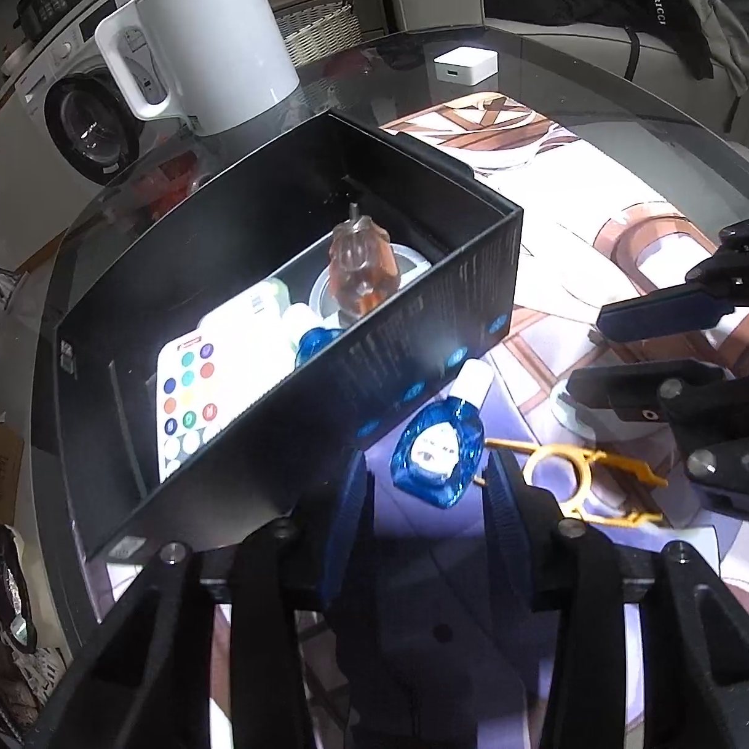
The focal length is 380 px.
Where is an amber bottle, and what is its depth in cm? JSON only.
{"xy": [362, 270], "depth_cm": 13.0}
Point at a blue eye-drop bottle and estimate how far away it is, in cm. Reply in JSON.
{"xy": [439, 451], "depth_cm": 13.0}
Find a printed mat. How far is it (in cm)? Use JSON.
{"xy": [583, 208], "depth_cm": 19.9}
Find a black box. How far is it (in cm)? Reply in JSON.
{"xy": [430, 313], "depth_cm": 10.7}
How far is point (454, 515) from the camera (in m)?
0.137
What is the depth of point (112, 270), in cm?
12.5
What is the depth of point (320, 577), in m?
0.066
